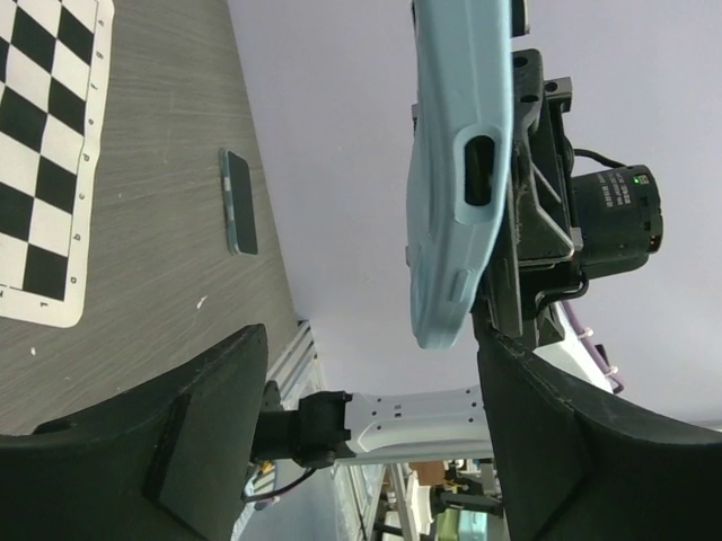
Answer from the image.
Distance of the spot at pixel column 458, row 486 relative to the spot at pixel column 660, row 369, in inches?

about 37.9 in

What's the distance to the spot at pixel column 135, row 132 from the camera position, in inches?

about 20.2 in

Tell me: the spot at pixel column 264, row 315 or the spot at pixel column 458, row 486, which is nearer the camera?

the spot at pixel column 264, row 315

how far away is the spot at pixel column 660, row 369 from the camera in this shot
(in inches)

about 32.9 in

